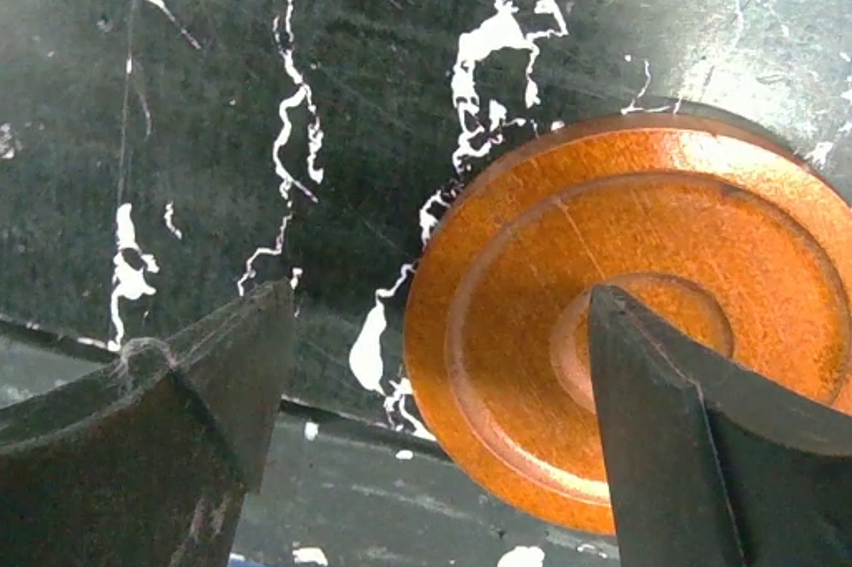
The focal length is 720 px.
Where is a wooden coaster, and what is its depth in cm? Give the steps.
Location: (664, 205)
Edges: (419, 404), (851, 213)
Apparent size = √((851 - 419)² + (404 - 213)²) = 472 px
Actual size ≈ 10.5 cm
Distance from the camera = focal length · actual size / apparent size = 720 · 10.5 / 472 = 16.0 cm
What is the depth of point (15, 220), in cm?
17.9
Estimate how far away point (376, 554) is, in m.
0.218
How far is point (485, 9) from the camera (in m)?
0.147
